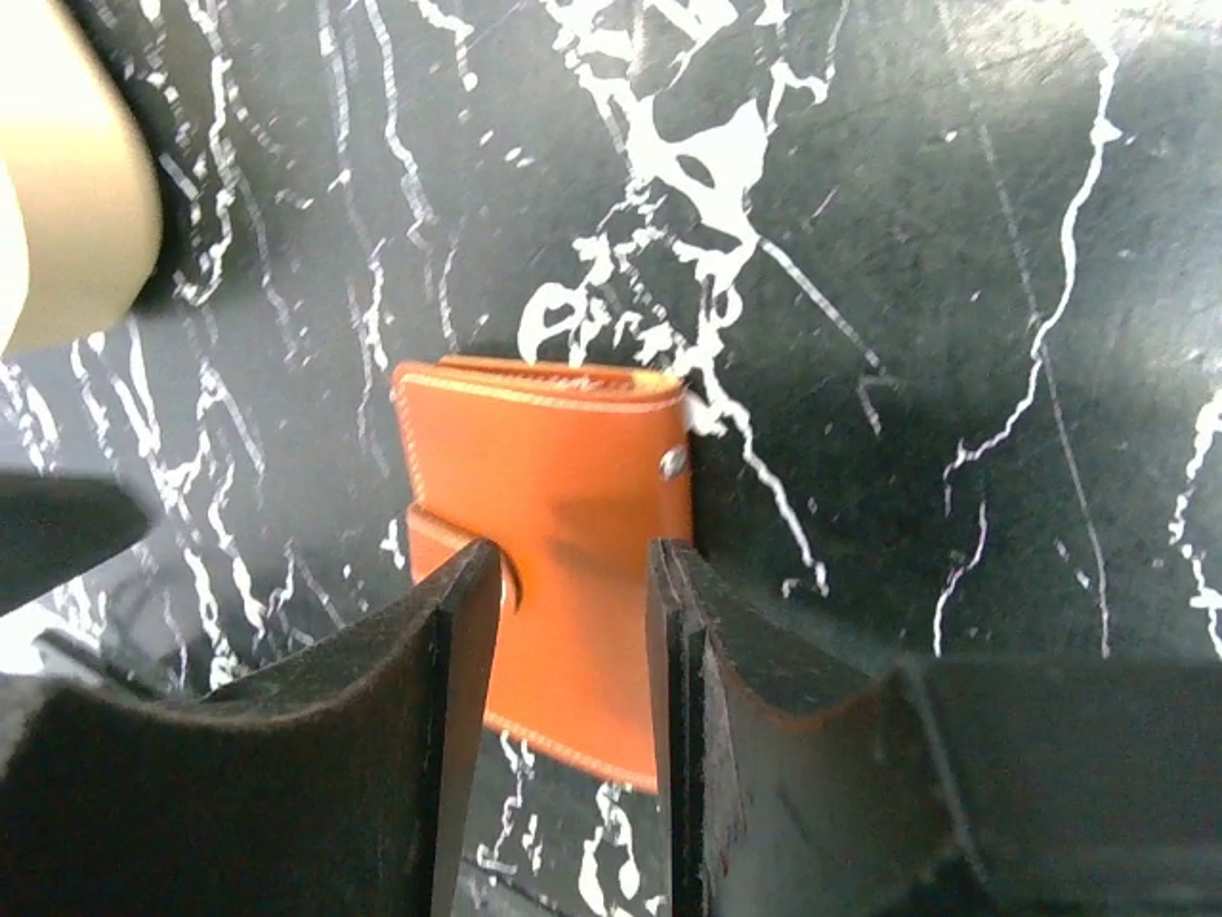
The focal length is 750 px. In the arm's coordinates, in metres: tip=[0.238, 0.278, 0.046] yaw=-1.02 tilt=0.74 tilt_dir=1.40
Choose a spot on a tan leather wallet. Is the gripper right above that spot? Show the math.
Tan leather wallet: pixel (548, 459)
Spot straight below the gripper: (616, 518)
Error right in the image ≈ -0.017 m
Error up in the image ≈ 0.010 m
Image right, in the arm's axes = (cos(yaw), sin(yaw)) = (cos(-1.02), sin(-1.02)) = (0.523, -0.852)
Image up, in the arm's axes = (-sin(yaw), cos(yaw)) = (0.852, 0.523)
Move = error right × image right + error up × image up = -0.017 × (0.523, -0.852) + 0.010 × (0.852, 0.523) = (0.000, 0.020) m
New position = tip + move = (0.238, 0.278) + (0.000, 0.020) = (0.238, 0.298) m
Distance to move = √(0.000² + 0.020²) = 0.02000 m
Lined up (within 0.02 m)? 0.02000 ≥ 0.02, so no
